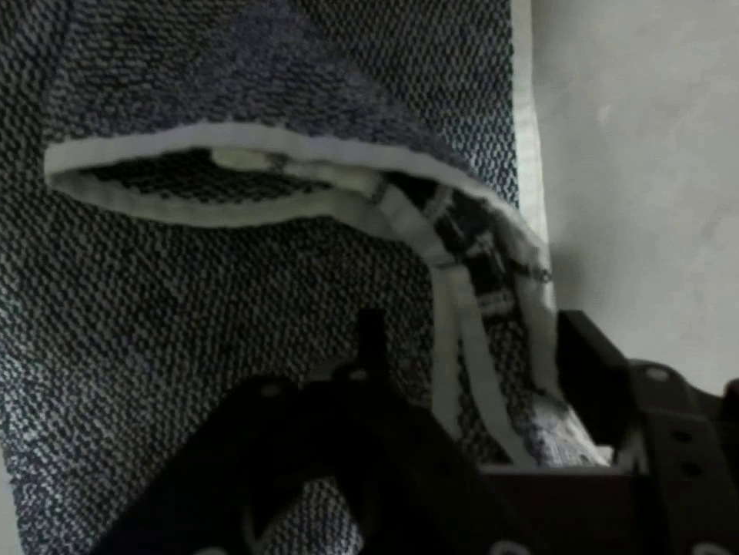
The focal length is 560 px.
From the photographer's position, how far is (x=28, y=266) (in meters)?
0.184

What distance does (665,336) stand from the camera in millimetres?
242

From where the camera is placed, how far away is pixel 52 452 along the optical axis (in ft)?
0.606

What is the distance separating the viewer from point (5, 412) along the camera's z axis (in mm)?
189

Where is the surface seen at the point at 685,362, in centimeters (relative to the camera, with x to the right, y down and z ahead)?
(13.7, 3.7, 24.3)

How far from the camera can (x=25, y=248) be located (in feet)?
0.605

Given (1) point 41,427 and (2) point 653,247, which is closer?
(1) point 41,427

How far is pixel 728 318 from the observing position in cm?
24.4

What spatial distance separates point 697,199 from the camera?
0.794ft

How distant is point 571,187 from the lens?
23.7 centimetres

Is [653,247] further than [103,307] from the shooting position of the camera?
Yes

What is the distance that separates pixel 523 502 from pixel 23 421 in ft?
0.557

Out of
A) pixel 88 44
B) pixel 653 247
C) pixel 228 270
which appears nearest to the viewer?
pixel 88 44

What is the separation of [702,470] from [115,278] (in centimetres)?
17.2

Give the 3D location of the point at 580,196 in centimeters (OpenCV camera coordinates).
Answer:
(8.9, -3.4, 23.8)

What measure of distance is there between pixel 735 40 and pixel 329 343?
8.49 inches

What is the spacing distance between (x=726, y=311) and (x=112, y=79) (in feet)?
0.829

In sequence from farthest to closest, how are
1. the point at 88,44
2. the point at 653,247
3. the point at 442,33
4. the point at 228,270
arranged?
the point at 653,247, the point at 442,33, the point at 228,270, the point at 88,44

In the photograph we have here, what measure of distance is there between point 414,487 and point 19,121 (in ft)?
0.571

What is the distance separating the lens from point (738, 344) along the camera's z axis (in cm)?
24.5

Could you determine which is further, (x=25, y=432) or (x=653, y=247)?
(x=653, y=247)

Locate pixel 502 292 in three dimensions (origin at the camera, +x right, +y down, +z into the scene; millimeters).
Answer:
(40, 5, 171)

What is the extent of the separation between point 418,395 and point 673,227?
0.137 metres
